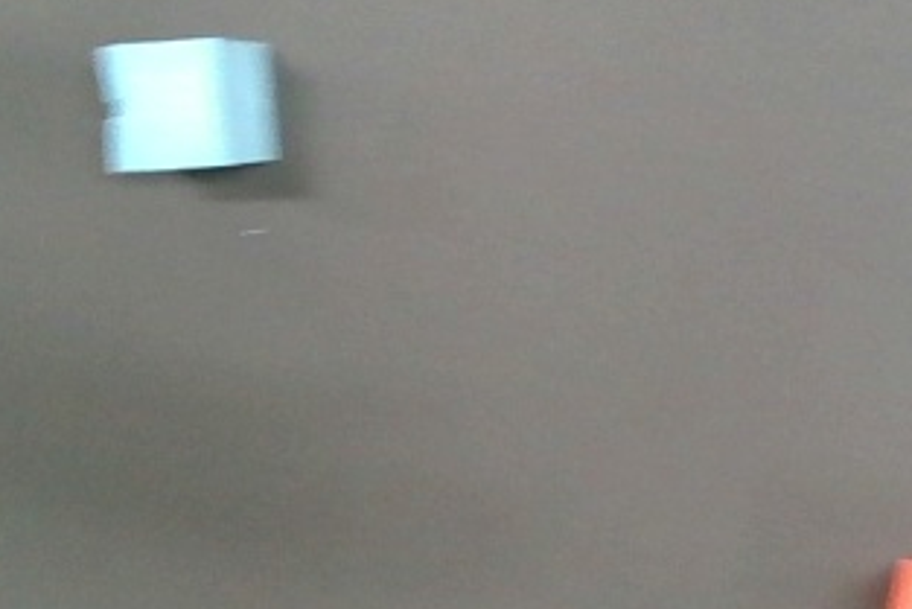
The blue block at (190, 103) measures 0.083 m across.
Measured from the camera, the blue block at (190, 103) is 0.560 m away.
